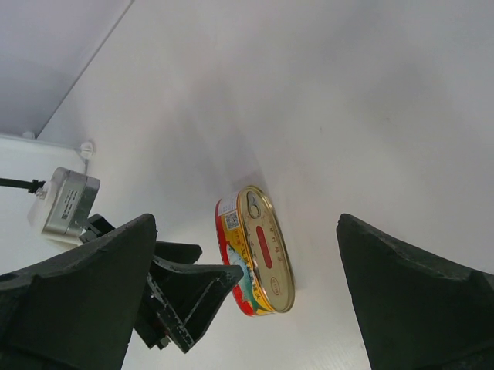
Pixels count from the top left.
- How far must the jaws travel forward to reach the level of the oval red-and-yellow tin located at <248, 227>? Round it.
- 0.09 m.
